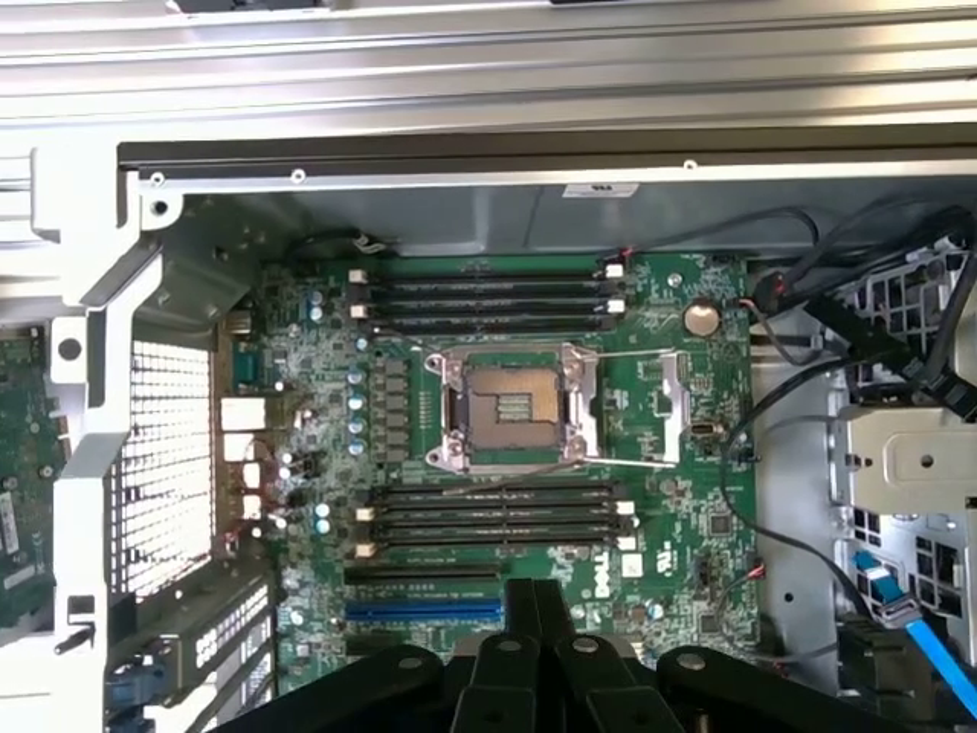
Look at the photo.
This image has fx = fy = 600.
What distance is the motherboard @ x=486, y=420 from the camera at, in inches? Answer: Roughly 14.0 in.
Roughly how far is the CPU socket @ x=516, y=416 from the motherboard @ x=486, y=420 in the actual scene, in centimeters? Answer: Roughly 1.8 cm.
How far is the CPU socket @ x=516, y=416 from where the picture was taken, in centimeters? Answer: Roughly 35.7 cm.
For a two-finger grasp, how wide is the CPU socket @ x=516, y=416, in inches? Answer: Roughly 3.4 in.
